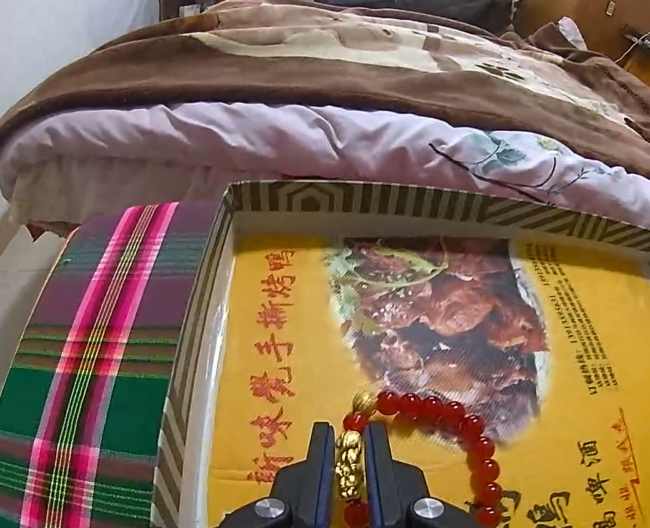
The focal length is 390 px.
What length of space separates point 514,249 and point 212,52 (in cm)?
65.1

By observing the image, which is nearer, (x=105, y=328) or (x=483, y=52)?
(x=105, y=328)

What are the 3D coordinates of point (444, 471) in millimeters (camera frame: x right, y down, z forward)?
(46, 78, 126)

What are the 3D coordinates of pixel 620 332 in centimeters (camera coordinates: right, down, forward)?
(18.1, 3.4, 18.2)

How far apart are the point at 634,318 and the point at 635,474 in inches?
4.51

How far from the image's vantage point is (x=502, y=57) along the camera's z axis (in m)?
1.051

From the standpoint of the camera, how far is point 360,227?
223mm

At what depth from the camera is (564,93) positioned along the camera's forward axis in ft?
2.859

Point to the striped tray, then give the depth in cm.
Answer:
(208, 295), 16.4 cm

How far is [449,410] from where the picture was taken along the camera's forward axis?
0.139 meters

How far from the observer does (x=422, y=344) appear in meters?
0.170

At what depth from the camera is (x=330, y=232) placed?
224mm

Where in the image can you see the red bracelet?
(457, 427)

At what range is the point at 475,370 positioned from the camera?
0.160 m

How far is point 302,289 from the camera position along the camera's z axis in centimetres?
19.4

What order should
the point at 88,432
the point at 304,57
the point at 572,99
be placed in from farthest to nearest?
the point at 572,99 > the point at 304,57 > the point at 88,432

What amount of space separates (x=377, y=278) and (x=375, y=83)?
0.492 m

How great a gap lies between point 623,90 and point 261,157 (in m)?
1.424

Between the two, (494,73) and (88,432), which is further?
(494,73)
